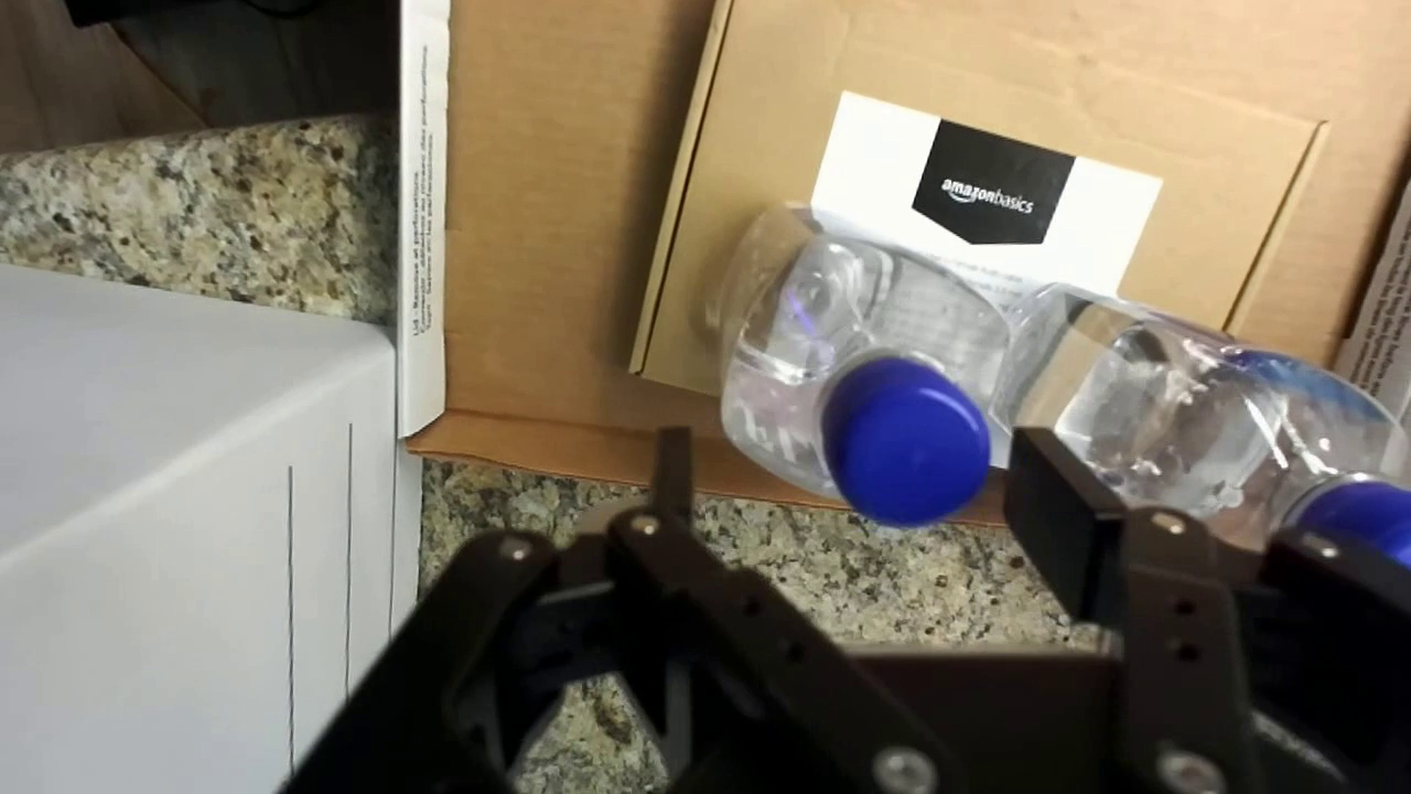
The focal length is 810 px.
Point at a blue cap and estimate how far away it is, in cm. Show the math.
Location: (904, 422)
Edge pixels: (866, 363), (942, 516)
Span in the image = sqrt((942 - 866)^2 + (516 - 363)^2) = 171 px
Real span ≈ 3.2 cm
Distance = focal length * real span / span in the image = 810 * 3.2 / 171 = 15.2 cm
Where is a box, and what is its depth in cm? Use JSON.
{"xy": [570, 86], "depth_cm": 32.3}
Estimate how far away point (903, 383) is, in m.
0.146
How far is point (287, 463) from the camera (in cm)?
25.3
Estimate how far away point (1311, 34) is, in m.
0.311
